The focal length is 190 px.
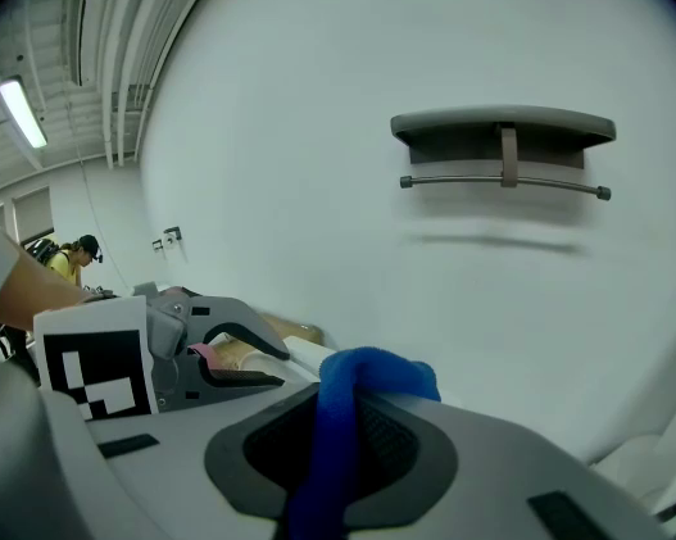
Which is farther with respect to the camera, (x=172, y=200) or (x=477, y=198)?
(x=172, y=200)

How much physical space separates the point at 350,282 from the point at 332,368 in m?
0.357

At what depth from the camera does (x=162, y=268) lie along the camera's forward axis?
2.171m

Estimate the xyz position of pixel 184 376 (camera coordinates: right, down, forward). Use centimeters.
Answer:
(-11.3, 7.5, 10.7)

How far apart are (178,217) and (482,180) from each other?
1614 millimetres

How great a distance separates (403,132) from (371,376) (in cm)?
28.9

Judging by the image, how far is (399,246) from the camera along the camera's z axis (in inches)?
14.21

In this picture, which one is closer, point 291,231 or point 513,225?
point 513,225

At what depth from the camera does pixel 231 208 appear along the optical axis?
672mm

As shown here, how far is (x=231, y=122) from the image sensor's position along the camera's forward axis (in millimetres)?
550

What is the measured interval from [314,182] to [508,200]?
380mm

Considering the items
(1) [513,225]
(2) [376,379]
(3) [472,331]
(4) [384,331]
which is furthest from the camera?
(4) [384,331]

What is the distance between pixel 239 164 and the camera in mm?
581

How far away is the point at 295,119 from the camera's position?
410 millimetres

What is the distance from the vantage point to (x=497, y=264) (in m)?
0.266

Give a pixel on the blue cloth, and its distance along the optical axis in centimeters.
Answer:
[366, 375], 9.8 centimeters

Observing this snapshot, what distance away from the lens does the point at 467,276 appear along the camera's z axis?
29.9 cm

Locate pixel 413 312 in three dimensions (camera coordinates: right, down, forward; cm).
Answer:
(15.6, 8.5, 37.6)
